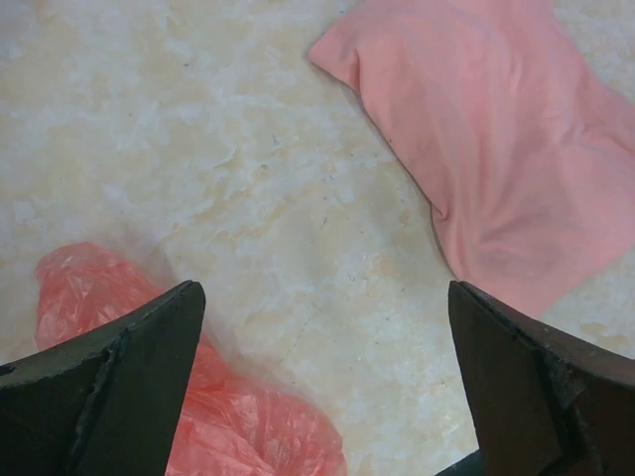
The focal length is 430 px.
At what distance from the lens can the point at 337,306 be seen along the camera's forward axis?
357mm

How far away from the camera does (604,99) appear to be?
401 millimetres

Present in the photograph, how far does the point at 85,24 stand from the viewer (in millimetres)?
353

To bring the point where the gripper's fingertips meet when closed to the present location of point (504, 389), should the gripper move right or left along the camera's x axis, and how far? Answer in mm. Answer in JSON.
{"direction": "right", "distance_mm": 43}

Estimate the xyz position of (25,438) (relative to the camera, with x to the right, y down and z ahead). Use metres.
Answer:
(-0.043, 0.030, 0.064)

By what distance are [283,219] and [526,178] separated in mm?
224

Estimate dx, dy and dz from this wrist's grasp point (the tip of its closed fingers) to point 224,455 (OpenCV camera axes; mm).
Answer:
(-61, 118, 120)

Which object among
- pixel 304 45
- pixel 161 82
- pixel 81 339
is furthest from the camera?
pixel 304 45

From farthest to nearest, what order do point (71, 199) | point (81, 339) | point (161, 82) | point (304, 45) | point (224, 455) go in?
point (304, 45) > point (161, 82) > point (71, 199) > point (224, 455) > point (81, 339)

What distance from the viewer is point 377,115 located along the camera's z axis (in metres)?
0.375

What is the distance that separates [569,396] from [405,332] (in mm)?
296

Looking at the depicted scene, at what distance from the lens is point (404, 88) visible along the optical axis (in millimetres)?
371

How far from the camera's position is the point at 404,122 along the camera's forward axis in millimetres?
372

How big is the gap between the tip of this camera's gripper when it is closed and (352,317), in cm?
21.6

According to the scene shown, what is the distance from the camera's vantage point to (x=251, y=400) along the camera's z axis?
0.957ft

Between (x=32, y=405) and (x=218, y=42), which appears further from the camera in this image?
(x=218, y=42)

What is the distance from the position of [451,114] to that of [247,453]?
318 millimetres

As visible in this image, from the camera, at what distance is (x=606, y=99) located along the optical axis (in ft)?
1.315

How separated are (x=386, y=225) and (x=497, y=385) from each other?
0.274 m

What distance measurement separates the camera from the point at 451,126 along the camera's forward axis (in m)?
0.378

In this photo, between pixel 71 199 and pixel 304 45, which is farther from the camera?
pixel 304 45

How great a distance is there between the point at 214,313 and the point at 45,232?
0.462ft

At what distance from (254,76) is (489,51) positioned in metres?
0.221

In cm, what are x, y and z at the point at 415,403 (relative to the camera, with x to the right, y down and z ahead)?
(8.2, 13.9, 35.8)

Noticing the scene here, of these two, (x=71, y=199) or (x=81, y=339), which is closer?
(x=81, y=339)

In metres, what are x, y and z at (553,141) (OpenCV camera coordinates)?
(0.217, -0.089, 0.389)

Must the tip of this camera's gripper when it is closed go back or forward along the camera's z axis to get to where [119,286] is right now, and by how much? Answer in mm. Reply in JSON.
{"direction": "forward", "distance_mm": 135}
